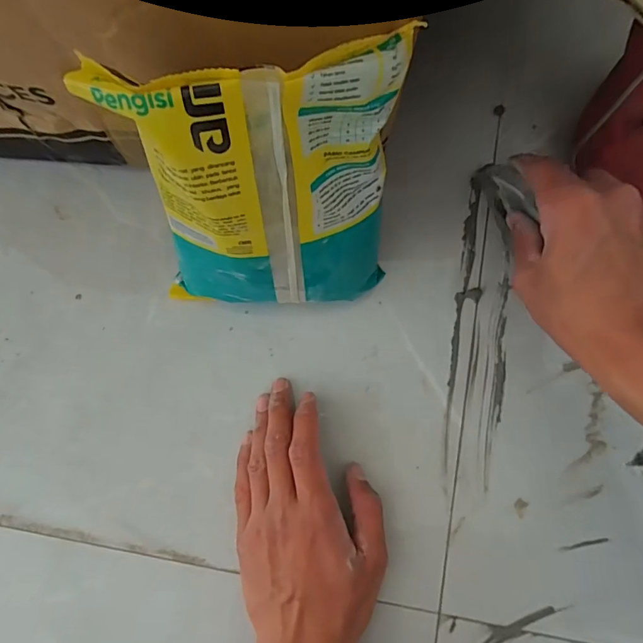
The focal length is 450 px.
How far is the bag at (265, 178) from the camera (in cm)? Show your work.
Endpoints: (63, 78), (407, 75)
Actual size: about 20.6 cm
Size in the image = sqrt((407 - 63)^2 + (78 - 75)^2) = 344 px
Distance = focal length * actual size / size in the image = 450 * 20.6 / 344 = 26.9 cm
